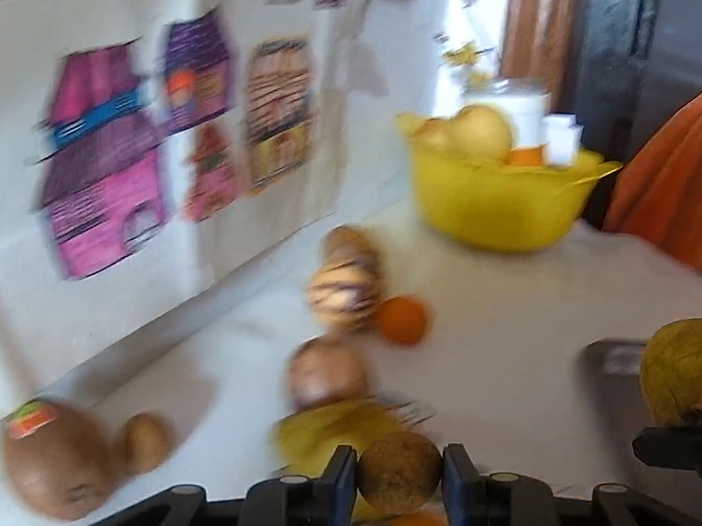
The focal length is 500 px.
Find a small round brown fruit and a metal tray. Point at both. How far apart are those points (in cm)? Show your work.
Small round brown fruit: pixel (400, 472), depth ~ 13.1 cm
Metal tray: pixel (614, 355), depth ~ 32.8 cm
Gap in the image plane ~ 15.5 cm
Depth gap = 32.8 - 13.1 = 19.7 cm
Total distance = sqrt(gap in the image plane**2 + depth gap**2) = sqrt(15.5**2 + 19.7**2) = 25.1 cm
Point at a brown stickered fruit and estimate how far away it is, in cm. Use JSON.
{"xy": [59, 462], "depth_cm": 16.3}
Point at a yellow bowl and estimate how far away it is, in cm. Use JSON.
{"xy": [494, 195], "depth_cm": 40.2}
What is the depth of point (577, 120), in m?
0.697
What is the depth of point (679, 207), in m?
0.705
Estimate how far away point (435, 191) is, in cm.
43.7
